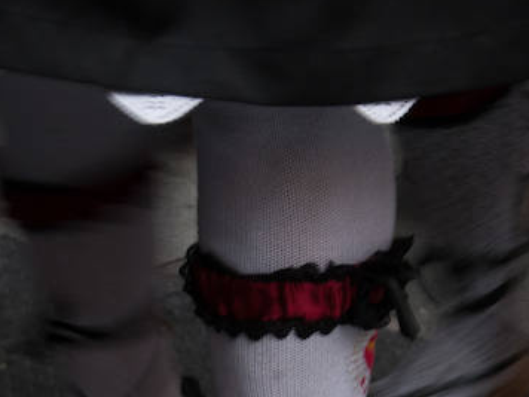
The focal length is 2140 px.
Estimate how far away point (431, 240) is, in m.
1.713
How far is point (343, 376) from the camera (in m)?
1.251
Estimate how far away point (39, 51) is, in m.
1.008
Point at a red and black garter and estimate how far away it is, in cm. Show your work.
Position in the image: (299, 295)
Endpoints: (192, 298), (403, 292)
Span in the image = sqrt((403 - 192)**2 + (298 - 292)**2) = 211 px
True span ~ 12.0 cm
Depth = focal length * true span / span in the image = 2140 * 12.0 / 211 = 121.7 cm
